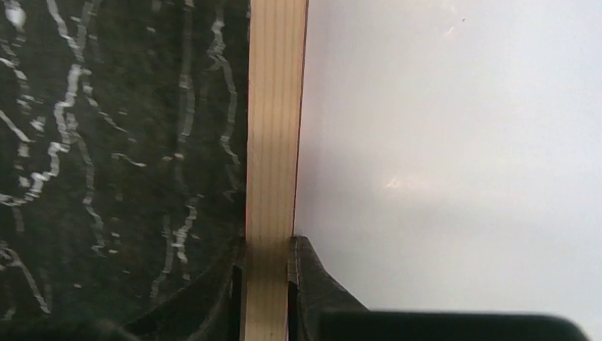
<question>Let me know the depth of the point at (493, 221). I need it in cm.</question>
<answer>About 17.3 centimeters.</answer>
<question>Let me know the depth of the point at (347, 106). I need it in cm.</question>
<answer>About 16.4 centimeters.</answer>
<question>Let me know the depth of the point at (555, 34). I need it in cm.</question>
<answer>About 14.9 centimeters.</answer>
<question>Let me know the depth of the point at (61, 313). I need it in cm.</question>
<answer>About 21.3 centimeters.</answer>
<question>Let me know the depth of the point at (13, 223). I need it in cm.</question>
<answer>About 19.9 centimeters.</answer>
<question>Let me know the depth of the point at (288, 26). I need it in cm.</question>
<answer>About 12.7 centimeters.</answer>
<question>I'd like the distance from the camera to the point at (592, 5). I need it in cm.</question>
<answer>About 14.5 centimeters.</answer>
